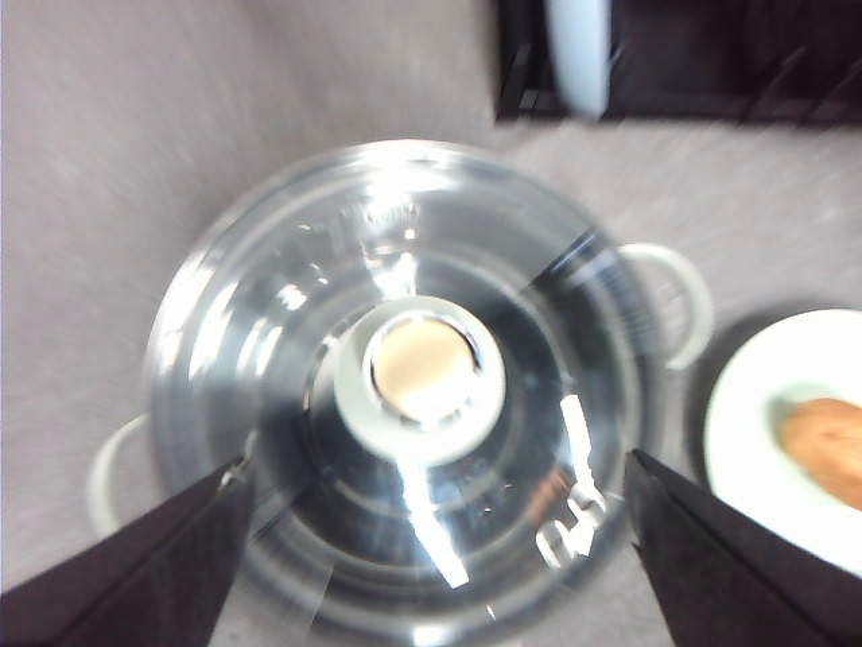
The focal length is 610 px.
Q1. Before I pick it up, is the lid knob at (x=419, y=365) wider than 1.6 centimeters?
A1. Yes.

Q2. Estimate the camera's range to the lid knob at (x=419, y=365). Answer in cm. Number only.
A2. 23.4

